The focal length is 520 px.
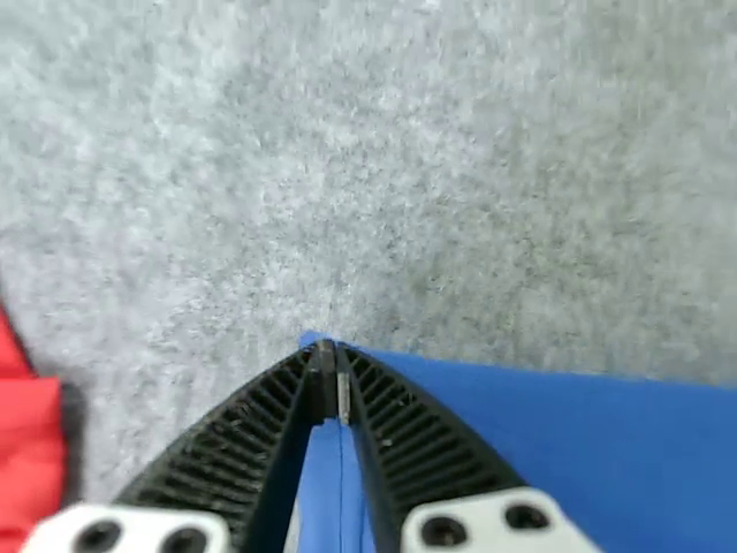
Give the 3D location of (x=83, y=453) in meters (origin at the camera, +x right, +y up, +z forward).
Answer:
(-0.090, -0.060, 0.173)

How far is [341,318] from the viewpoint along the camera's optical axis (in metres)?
0.170

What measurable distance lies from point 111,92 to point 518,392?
6.12 inches

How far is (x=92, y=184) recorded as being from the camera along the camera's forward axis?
0.570 feet

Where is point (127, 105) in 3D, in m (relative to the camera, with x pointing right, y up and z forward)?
(-0.074, 0.053, 0.171)

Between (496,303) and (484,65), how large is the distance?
2.95 inches

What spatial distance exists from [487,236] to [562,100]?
0.048 m

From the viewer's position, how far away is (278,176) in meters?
0.172

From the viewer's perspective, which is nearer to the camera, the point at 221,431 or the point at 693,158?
the point at 221,431

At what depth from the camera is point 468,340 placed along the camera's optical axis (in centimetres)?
17.2

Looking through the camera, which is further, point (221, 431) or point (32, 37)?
point (32, 37)

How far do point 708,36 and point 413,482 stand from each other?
16.7 cm

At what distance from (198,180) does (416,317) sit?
85mm

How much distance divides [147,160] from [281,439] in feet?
0.382

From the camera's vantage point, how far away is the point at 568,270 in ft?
0.559

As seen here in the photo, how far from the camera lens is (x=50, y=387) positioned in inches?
6.06

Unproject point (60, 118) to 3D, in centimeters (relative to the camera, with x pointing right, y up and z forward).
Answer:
(-9.7, 5.0, 17.2)

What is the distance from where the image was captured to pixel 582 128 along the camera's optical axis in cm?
16.5

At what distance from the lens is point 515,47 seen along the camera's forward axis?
0.162m

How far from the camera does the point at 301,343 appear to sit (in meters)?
0.168

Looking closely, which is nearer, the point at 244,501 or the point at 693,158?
the point at 244,501
